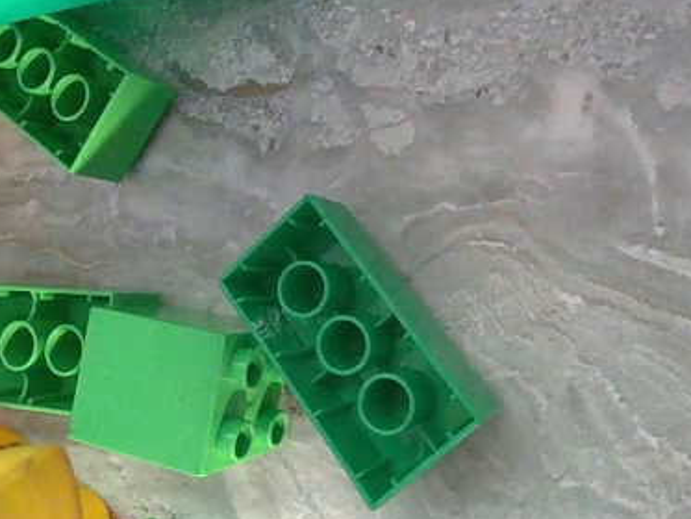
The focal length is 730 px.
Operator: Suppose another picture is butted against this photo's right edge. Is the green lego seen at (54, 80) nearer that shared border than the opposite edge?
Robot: No.
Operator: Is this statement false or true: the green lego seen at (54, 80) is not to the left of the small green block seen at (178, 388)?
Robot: False.
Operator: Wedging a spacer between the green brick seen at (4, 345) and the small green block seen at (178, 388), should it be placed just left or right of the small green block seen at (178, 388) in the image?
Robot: Left.
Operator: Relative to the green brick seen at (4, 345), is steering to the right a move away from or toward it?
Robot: Away from.
